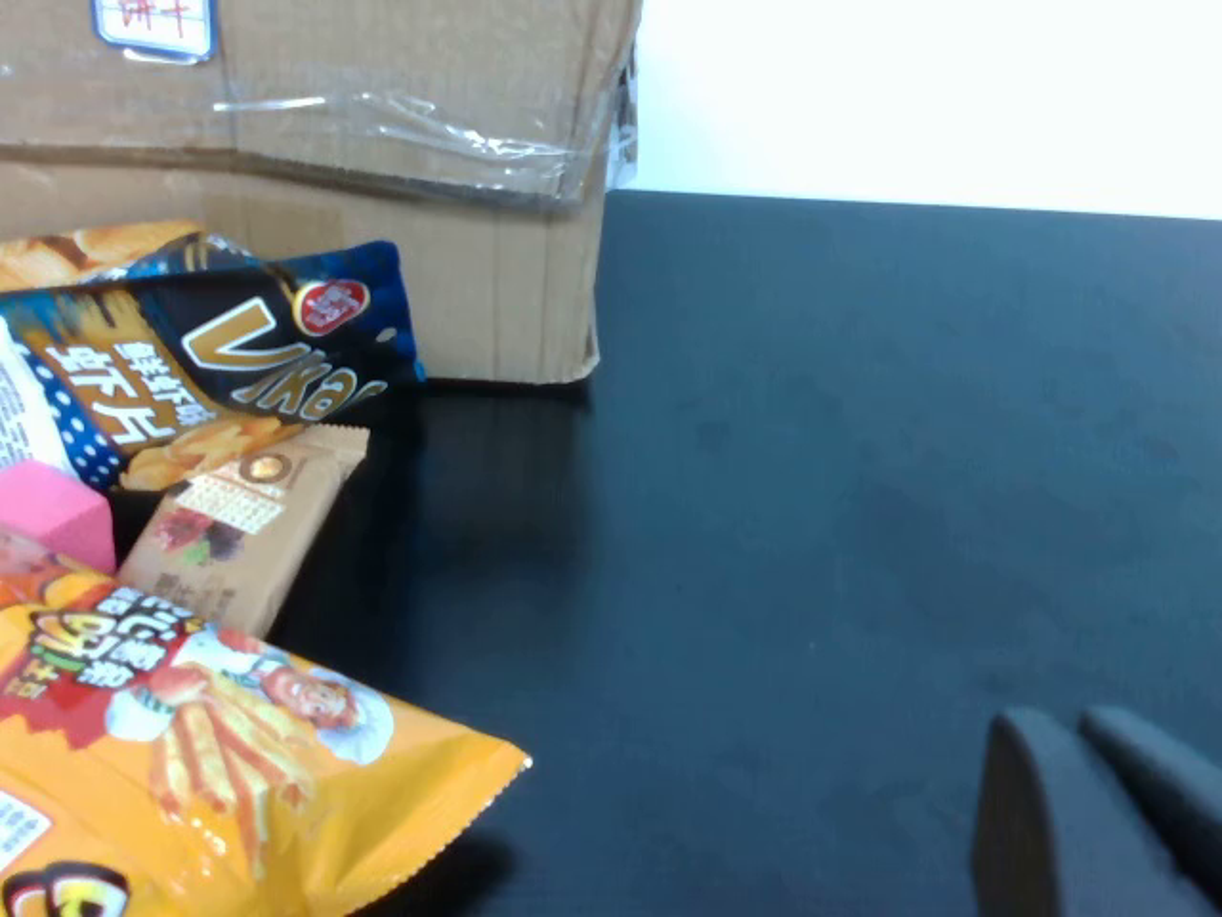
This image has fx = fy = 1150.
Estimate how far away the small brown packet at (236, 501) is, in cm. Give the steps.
Actual size ~ 5.0 cm
Endpoints: (192, 477), (312, 542)
Size in the image = sqrt((312 - 192)**2 + (542 - 477)**2) = 136 px
Distance from the camera = focal length * actual size / size in the image = 1150 * 5.0 / 136 = 42.3 cm
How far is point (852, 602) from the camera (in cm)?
42.8
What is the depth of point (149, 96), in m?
0.403
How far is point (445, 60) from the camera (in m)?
0.392
